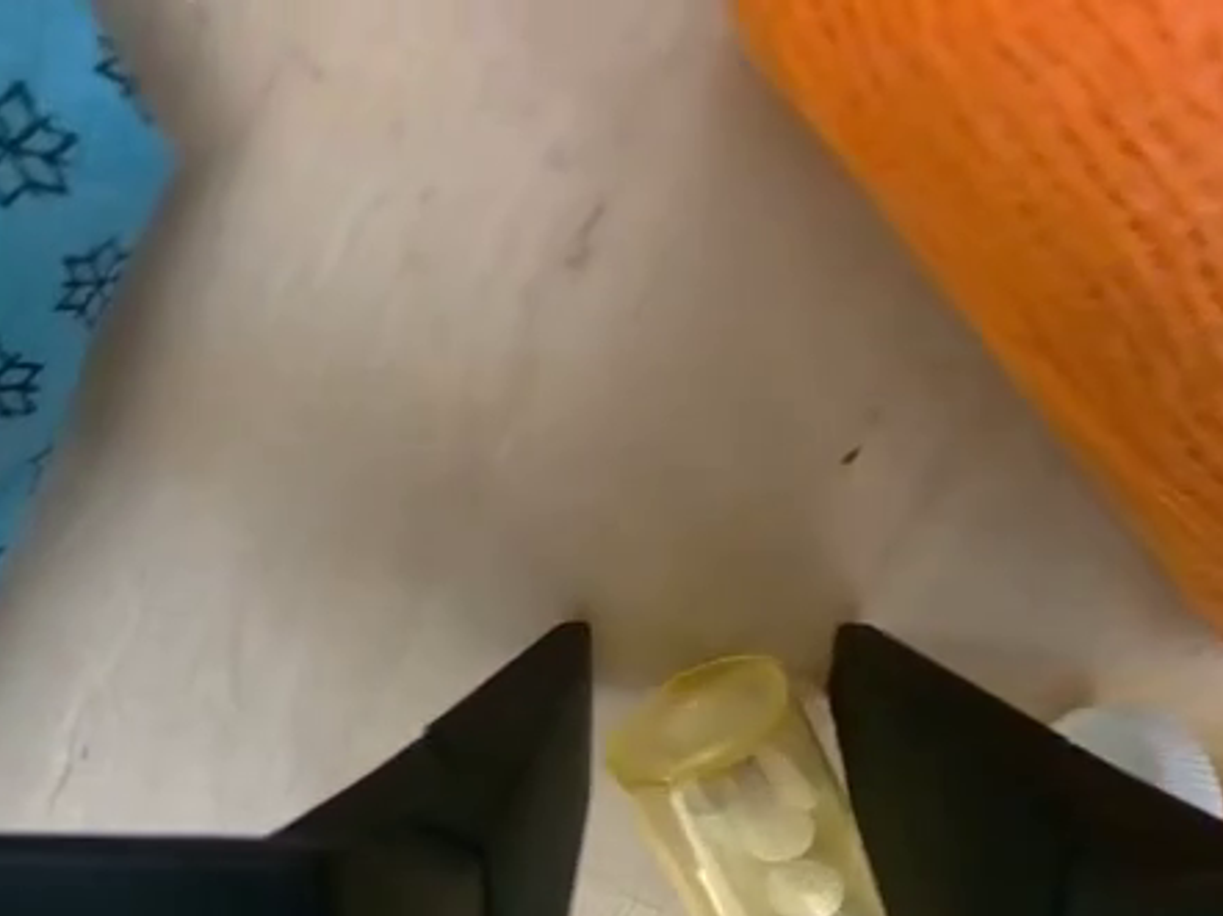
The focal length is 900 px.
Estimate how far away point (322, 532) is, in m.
0.093
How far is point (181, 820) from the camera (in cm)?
10.5
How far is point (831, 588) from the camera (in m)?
0.093
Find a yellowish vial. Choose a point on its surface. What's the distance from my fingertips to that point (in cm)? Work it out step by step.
Where the fingertips would meet: pixel (708, 666), depth ~ 11.0 cm
Yellowish vial: pixel (748, 828), depth ~ 9.9 cm
Ahead = object depth - fingertip depth = 9.9 - 11.0 = -1.1 cm
Right of the fingertips ~ 0.4 cm
Down from the fingertips ~ 1.6 cm
Straight-line distance = sqrt(ahead**2 + right**2 + down**2) = sqrt((-1.1)**2 + 0.4**2 + 1.6**2) = 2.0 cm
